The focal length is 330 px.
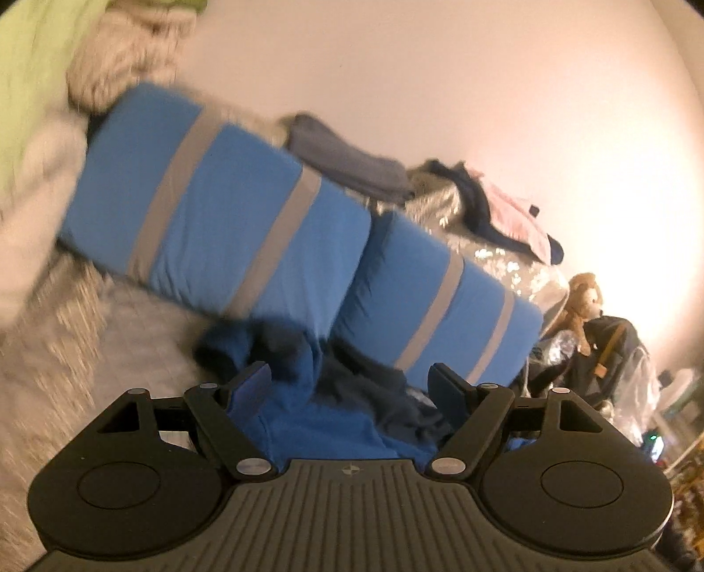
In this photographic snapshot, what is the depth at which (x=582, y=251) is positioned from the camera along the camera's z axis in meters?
1.050

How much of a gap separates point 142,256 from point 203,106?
0.270 metres

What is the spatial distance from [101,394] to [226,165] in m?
0.392

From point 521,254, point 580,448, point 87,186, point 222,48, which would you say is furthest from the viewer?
point 521,254

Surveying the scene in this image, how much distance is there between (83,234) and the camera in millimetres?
397

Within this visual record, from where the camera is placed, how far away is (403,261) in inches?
26.06

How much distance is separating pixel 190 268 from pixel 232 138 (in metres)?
0.227

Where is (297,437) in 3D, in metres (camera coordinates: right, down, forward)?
(-0.080, 0.220, 0.440)

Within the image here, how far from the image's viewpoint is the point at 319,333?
634mm

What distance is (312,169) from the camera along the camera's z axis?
0.583 metres

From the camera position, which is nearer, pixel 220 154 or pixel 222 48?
pixel 220 154

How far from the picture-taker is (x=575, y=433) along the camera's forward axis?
0.062m

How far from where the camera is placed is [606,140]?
33.22 inches

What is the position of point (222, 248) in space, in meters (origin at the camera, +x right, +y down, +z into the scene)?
(-0.214, -0.064, 0.513)

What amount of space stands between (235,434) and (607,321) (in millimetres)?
1584

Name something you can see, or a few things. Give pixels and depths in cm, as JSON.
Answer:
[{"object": "blue fleece hoodie", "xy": [325, 423], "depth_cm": 49.1}]

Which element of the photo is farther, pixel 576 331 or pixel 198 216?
pixel 576 331

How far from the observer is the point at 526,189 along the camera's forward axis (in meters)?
0.930
